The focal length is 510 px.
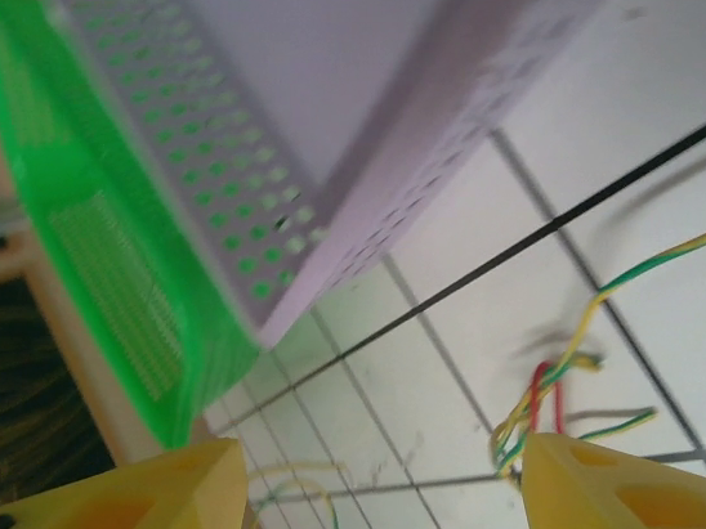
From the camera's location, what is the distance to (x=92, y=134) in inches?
11.93

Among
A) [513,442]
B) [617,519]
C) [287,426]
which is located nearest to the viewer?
[617,519]

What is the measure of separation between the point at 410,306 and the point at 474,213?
7.6 centimetres

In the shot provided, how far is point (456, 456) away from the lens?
29.2cm

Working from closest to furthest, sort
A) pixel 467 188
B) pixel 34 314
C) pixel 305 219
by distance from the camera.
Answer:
pixel 467 188 → pixel 305 219 → pixel 34 314

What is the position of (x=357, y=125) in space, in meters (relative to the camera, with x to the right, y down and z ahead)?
(0.002, -0.070, 0.256)

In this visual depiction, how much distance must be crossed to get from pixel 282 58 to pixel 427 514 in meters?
0.302

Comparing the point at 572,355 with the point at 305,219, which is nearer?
the point at 572,355

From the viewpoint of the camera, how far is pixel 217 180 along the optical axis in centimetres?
27.6

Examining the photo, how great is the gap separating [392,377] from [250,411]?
0.891 ft

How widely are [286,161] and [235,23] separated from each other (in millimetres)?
90

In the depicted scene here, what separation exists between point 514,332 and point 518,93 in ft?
0.347

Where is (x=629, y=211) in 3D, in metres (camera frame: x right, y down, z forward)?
(0.095, -0.018, 0.171)

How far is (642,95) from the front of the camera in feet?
0.513

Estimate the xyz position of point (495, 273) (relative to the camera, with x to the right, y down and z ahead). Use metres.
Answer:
(0.064, 0.004, 0.226)

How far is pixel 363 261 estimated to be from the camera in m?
0.252

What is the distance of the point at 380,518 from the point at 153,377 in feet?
0.797

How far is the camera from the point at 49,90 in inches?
12.32

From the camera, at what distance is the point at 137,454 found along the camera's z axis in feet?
2.317

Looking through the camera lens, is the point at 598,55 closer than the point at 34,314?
Yes

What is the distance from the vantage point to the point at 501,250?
218mm

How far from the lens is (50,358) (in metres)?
0.711
